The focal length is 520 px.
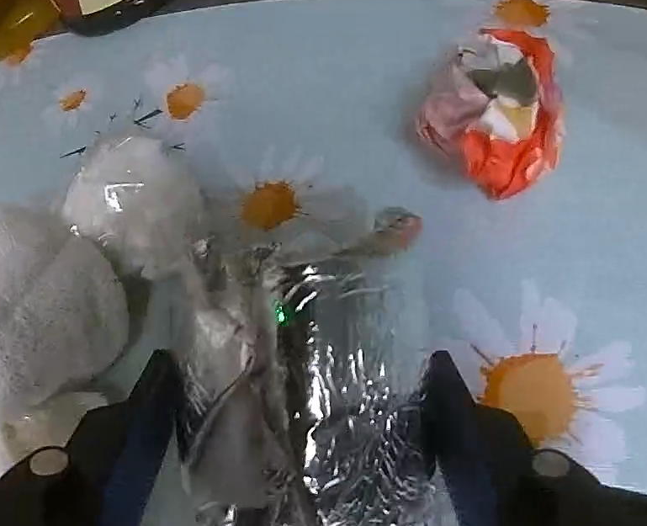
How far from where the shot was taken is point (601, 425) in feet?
0.384

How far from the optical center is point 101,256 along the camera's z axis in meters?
0.134

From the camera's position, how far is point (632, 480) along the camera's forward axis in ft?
0.354

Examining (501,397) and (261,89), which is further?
(261,89)

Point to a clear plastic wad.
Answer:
(135, 203)

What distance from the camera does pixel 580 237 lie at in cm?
14.1

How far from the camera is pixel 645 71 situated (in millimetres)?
160

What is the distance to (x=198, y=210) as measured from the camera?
15.4 cm

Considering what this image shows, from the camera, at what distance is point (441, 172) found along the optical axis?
0.162 meters

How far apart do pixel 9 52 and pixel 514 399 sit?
0.356m

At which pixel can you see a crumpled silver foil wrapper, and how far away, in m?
(328,430), 0.085 m

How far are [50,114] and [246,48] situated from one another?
0.368 feet

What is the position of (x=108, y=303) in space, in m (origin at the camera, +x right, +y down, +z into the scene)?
(-0.058, 0.011, 0.132)

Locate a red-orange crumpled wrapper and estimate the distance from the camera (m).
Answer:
[505,119], 0.121 m

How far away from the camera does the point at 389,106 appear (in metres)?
0.180

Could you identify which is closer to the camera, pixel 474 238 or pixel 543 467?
pixel 543 467

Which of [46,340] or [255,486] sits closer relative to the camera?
[255,486]

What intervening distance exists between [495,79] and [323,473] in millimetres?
102

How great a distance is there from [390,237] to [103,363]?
3.46 inches

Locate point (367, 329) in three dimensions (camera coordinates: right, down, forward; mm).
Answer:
(8, 12, 91)
